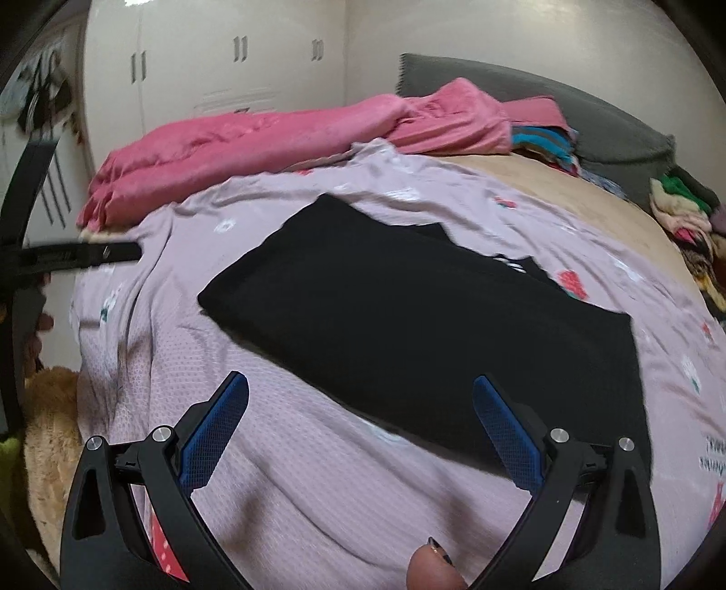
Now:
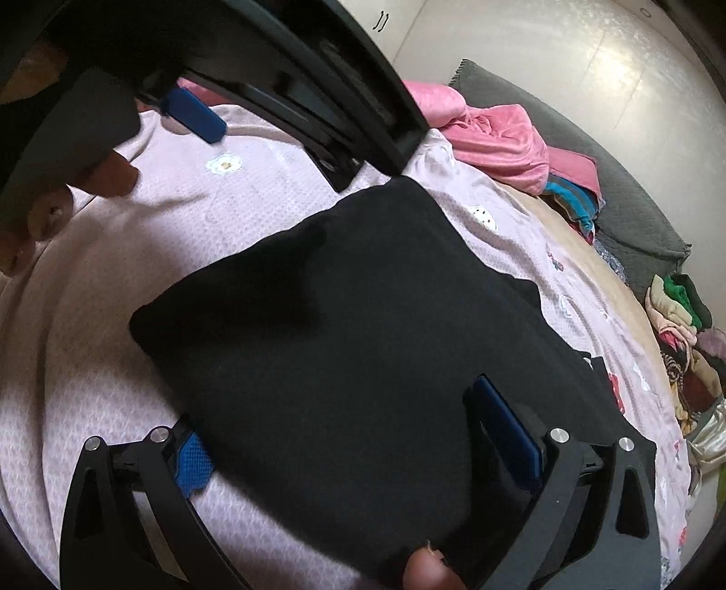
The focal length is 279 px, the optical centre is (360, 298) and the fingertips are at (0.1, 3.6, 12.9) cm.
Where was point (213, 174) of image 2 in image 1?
[219, 235]
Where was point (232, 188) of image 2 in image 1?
[230, 240]
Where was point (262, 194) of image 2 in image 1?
[250, 236]
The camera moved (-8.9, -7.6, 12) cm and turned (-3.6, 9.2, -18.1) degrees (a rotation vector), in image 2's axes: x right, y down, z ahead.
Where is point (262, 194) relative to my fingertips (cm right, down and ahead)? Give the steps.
Match in image 1: (250, 236)
Lens distortion: too large to triangulate
Depth ≈ 19.6 cm
Right of the camera ≈ -7.6 cm
Down from the camera ≈ -8.1 cm
From the fingertips = (right, down, depth) − fingertips = (-7.6, -8.1, 19.6) − (0.1, 3.6, 12.9) = (-7.7, -11.7, 6.7) cm
Between the fingers? no
